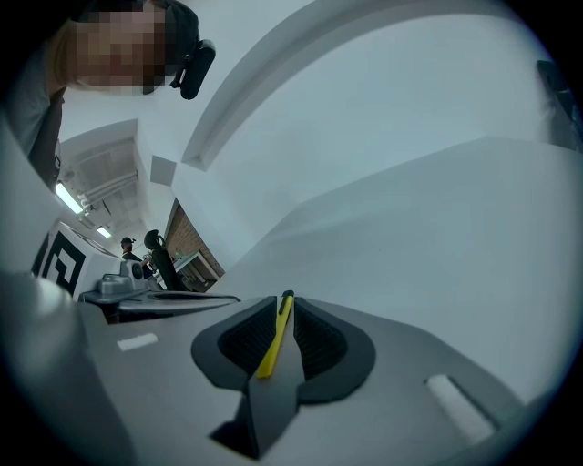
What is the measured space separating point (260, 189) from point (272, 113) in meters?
0.444

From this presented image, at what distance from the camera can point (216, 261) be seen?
1.947 meters

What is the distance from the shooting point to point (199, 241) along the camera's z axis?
1.881m

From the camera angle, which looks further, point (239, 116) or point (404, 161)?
point (239, 116)

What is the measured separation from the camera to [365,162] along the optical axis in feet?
1.673

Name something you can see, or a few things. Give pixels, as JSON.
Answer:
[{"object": "knife", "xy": [281, 324]}]

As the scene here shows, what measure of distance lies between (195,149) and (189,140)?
14.4 cm

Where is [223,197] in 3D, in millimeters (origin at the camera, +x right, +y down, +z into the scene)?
(-547, -275, 1040)

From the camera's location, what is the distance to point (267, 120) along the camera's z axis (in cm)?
59.4

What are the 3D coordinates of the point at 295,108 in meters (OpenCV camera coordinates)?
(0.023, -0.564, 0.512)

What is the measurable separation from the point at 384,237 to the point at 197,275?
3.780m

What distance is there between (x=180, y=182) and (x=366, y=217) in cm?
133.7

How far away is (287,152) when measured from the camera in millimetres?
645

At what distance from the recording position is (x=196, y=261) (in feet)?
7.756

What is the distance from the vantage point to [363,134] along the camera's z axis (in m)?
0.454

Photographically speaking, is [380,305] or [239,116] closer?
[380,305]

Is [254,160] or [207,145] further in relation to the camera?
[207,145]

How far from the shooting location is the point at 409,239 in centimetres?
15.5
